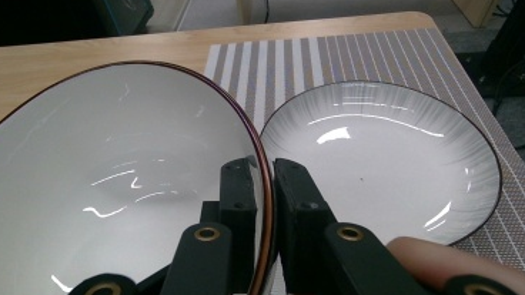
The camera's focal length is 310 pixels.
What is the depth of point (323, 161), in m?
0.281
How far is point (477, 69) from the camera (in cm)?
130.3
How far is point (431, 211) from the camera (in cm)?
23.6
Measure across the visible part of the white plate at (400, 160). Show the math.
Actual size ~ 18.0 cm
Edges: (280, 108), (492, 210)
Size in the image = sqrt((492 - 280)**2 + (210 - 108)**2) = 235 px
